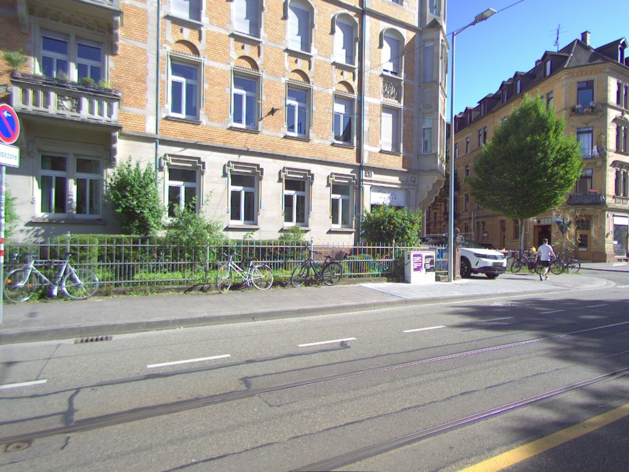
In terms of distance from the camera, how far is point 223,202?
16.5 metres

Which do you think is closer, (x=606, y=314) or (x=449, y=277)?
(x=606, y=314)

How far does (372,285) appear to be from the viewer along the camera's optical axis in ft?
37.3

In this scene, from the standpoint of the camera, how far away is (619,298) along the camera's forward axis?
9.90 m

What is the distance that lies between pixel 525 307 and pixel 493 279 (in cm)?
543

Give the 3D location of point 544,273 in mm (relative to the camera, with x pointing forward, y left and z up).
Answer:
(16196, -9940, -1537)

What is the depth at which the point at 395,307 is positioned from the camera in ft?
28.8

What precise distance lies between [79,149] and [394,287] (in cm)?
1178

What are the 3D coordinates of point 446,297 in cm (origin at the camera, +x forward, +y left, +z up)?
(1051, -364, -163)

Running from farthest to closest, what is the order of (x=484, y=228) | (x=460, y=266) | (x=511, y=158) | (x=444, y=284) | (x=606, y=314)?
(x=484, y=228)
(x=511, y=158)
(x=460, y=266)
(x=444, y=284)
(x=606, y=314)

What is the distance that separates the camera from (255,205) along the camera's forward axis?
1710 centimetres

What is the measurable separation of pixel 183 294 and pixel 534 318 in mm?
7563

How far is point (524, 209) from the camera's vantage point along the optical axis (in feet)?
67.2

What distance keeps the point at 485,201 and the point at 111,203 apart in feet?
60.5

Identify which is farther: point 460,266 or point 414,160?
point 414,160

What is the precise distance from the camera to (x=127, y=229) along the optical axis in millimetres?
13702

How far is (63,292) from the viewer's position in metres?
8.71

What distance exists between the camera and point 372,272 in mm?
12900

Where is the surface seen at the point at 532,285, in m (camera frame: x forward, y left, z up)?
(12.46, -7.22, -1.59)

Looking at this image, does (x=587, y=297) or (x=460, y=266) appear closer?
(x=587, y=297)

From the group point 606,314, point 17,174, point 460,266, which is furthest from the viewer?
point 460,266

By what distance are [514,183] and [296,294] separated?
15.6m

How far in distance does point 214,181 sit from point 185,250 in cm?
459
